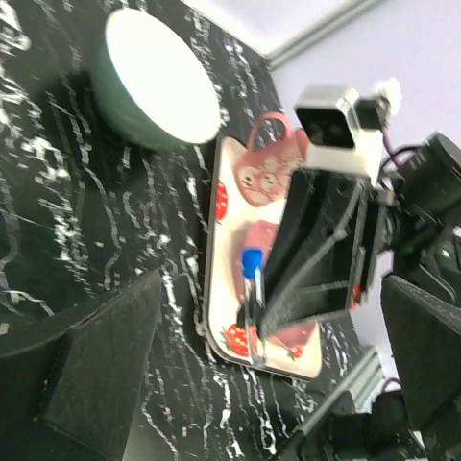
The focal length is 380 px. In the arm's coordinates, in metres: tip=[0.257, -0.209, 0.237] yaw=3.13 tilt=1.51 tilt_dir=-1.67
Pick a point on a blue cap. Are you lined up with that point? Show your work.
Blue cap: pixel (253, 254)
Where the gripper would land, going straight down: (2, 368)
Offset right in the picture ≈ 0.035 m
Offset up in the picture ≈ 0.044 m
Picture right, in the arm's axes = (cos(yaw), sin(yaw)) = (cos(3.13), sin(3.13)) = (-1.000, 0.012)
Picture up, in the arm's axes = (-sin(yaw), cos(yaw)) = (-0.012, -1.000)
Move = offset right × picture right + offset up × picture up = 0.035 × (-1.000, 0.012) + 0.044 × (-0.012, -1.000) = (-0.036, -0.044) m
New position = tip + move = (0.257, -0.209) + (-0.036, -0.044) = (0.221, -0.253) m
Distance to move = √((-0.036)² + (-0.044)²) = 0.057 m
Lined up (within 0.02 m)? 0.057 ≥ 0.02, so no
